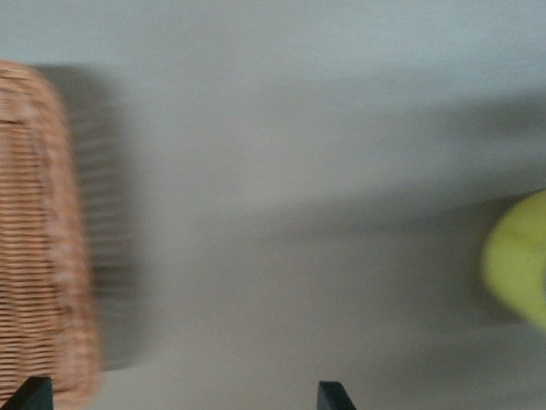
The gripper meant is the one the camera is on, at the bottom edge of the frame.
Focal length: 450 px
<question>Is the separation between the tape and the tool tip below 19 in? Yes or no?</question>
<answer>Yes</answer>
